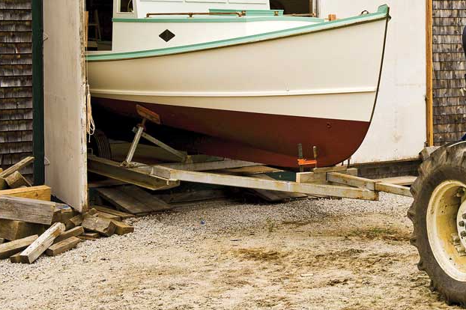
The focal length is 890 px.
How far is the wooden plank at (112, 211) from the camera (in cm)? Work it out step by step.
Endpoints: (92, 207), (131, 216)
Physical size ≈ 43.3 cm
Size in pixels = √((131 − 92)² + (216 − 207)²) = 40 px
Distance = focal length × physical size / size in pixels = 890 × 43.3 / 40 = 963.4 cm
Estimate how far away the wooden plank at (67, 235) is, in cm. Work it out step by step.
Endpoints: (54, 242), (83, 231)
Physical size ≈ 30.7 cm
Size in pixels = √((83 − 54)² + (242 − 231)²) = 31 px
Distance = focal length × physical size / size in pixels = 890 × 30.7 / 31 = 881.4 cm
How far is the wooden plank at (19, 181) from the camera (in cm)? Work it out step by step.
Endpoints: (5, 180), (28, 180)
Physical size ≈ 24.1 cm
Size in pixels = 28 − 5 = 23 px
Distance = focal length × physical size / size in pixels = 890 × 24.1 / 23 = 932.6 cm
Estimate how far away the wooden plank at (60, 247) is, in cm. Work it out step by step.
Endpoints: (45, 253), (80, 239)
Physical size ≈ 35.6 cm
Size in pixels = √((80 − 45)² + (253 − 239)²) = 38 px
Distance = focal length × physical size / size in pixels = 890 × 35.6 / 38 = 833.8 cm
